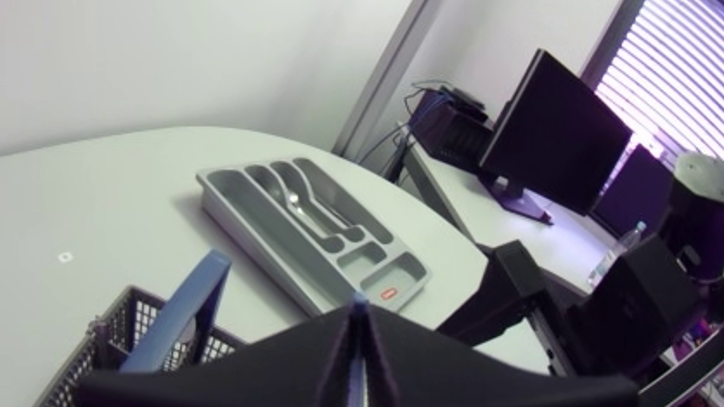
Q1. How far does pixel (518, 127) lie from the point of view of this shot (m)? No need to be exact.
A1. 1.21

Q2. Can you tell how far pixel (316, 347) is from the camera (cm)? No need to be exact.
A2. 7

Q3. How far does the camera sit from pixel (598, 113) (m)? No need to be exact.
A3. 1.26

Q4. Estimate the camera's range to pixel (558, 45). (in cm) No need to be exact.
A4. 184

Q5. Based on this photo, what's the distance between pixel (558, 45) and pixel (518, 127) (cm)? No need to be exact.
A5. 105

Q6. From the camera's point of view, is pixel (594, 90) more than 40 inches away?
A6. yes

